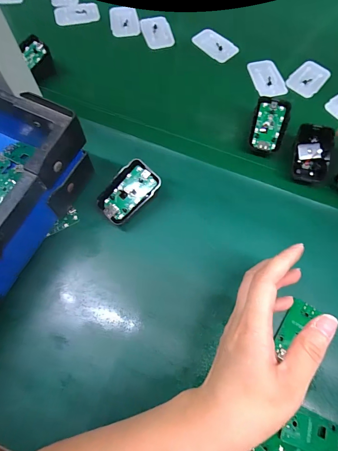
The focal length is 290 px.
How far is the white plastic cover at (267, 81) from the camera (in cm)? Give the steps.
Endpoints: (259, 61), (274, 97)
True size ≈ 5.8 cm
Apparent size = √((274 − 259)² + (97 − 61)²) = 39 px
Depth = focal length × true size ÷ apparent size = 290 × 5.8 ÷ 39 = 43.1 cm
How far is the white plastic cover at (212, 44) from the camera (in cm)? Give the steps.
Endpoints: (199, 32), (231, 58)
True size ≈ 6.5 cm
Apparent size = √((231 − 199)² + (58 − 32)²) = 41 px
Depth = focal length × true size ÷ apparent size = 290 × 6.5 ÷ 41 = 46.0 cm
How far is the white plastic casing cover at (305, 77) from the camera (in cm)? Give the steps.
Endpoints: (319, 64), (296, 93)
True size ≈ 5.5 cm
Apparent size = √((319 − 296)² + (93 − 64)²) = 37 px
Depth = focal length × true size ÷ apparent size = 290 × 5.5 ÷ 37 = 43.1 cm
